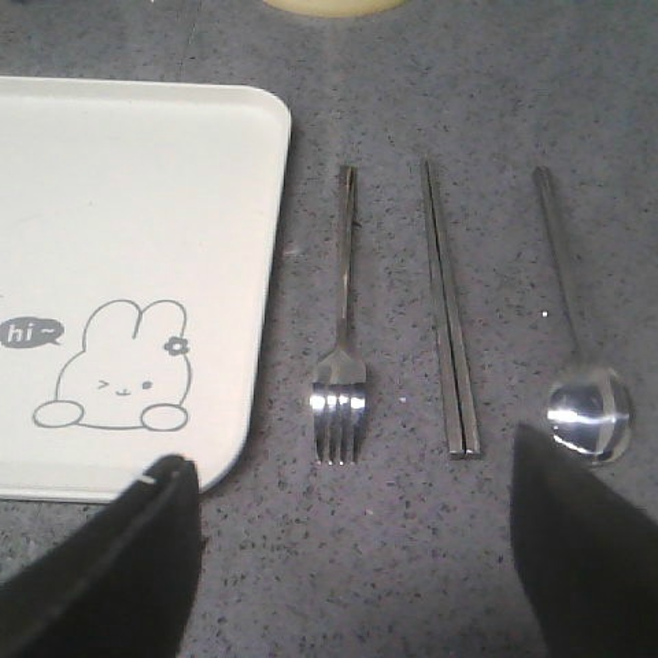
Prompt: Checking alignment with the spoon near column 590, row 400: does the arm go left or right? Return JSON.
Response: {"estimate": "right"}

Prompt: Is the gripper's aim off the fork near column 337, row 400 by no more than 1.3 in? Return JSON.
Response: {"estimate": false}

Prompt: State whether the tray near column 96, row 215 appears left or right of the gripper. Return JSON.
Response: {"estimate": "left"}

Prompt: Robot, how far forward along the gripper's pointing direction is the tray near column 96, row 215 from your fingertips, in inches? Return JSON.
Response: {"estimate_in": 10}

